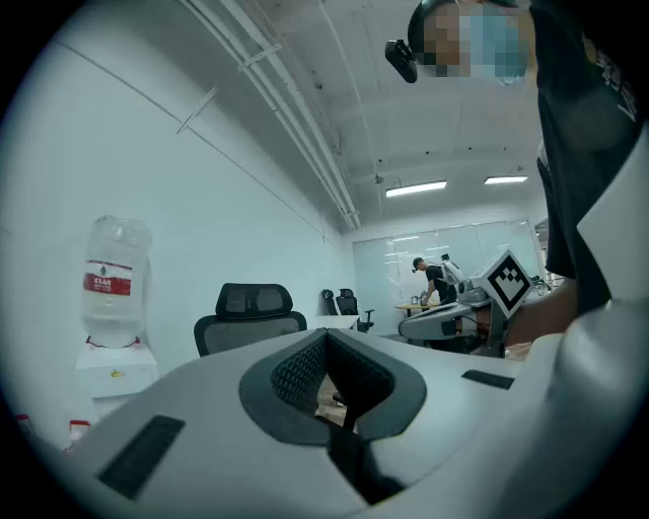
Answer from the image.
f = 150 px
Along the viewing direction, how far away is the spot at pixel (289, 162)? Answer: Close to 203.1cm.
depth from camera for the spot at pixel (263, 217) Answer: I'd say 141.6cm.
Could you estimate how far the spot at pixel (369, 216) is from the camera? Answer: Depth: 397.2cm.
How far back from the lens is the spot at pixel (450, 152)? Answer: Maybe 254.4cm.
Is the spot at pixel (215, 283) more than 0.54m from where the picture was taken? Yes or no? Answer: yes
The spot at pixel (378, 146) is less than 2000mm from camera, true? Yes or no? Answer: no
